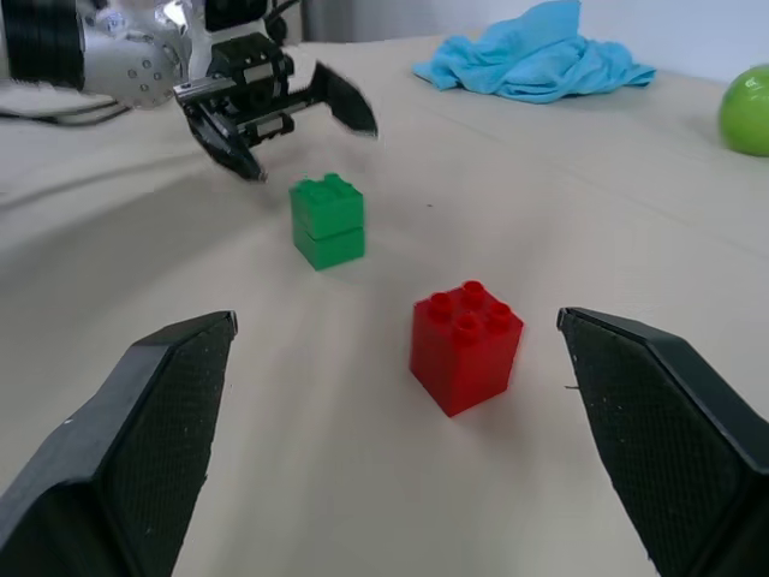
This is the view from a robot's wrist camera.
the red cube seen at 466,344 physical width (centimetres):
5.0
breadth of the green cube seen at 327,220 (centimetres):
4.2
the green cube seen at 327,220 vs the red cube seen at 466,344 nearer:
red cube
